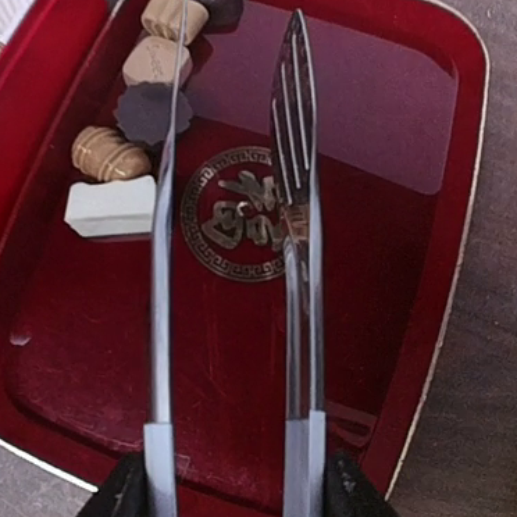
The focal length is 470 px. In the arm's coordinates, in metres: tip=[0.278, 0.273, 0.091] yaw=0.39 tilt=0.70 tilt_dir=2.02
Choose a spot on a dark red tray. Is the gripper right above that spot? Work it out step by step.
Dark red tray: at (56, 348)
Where the gripper would land: (246, 423)
Error right in the picture ≈ -0.075 m
Error up in the picture ≈ 0.028 m
Picture right, in the arm's axes = (cos(yaw), sin(yaw)) = (cos(0.39), sin(0.39)) = (0.925, 0.380)
Picture up, in the arm's axes = (-sin(yaw), cos(yaw)) = (-0.380, 0.925)
Move = error right × picture right + error up × picture up = -0.075 × (0.925, 0.380) + 0.028 × (-0.380, 0.925) = (-0.080, -0.003) m
Target = tip + move = (0.278, 0.273) + (-0.080, -0.003) = (0.198, 0.270) m
Distance to move = √((-0.080)² + (-0.003)²) = 0.080 m
Lined up (within 0.02 m)? 0.080 ≥ 0.02, so no
